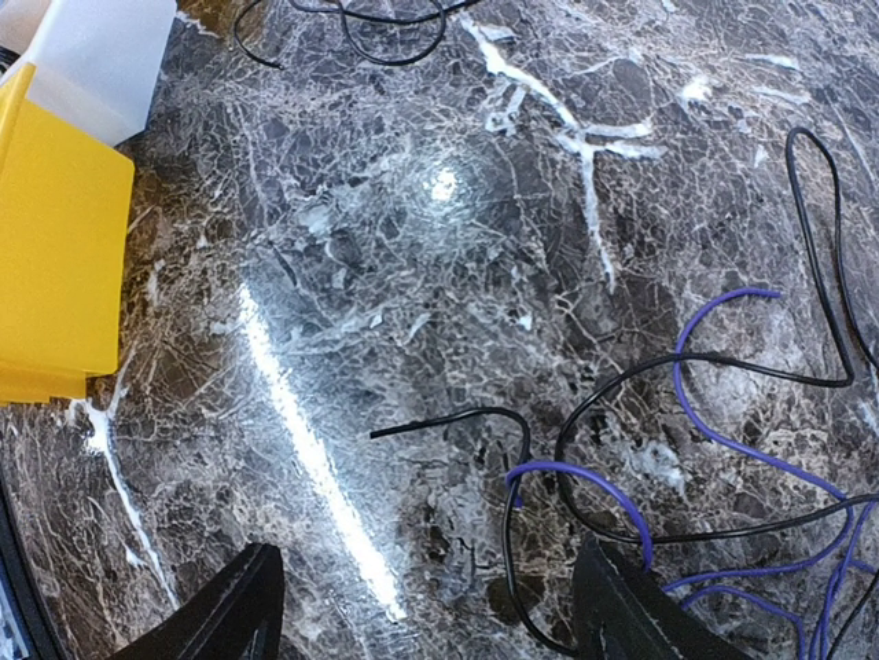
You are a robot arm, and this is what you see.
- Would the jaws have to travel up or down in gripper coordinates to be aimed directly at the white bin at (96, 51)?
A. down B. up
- B. up
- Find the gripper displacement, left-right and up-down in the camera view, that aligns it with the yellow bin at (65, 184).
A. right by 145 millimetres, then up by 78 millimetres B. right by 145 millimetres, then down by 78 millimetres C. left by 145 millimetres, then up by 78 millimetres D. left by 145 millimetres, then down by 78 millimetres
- C. left by 145 millimetres, then up by 78 millimetres
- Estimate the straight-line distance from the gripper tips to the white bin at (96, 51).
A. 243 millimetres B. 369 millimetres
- A. 243 millimetres
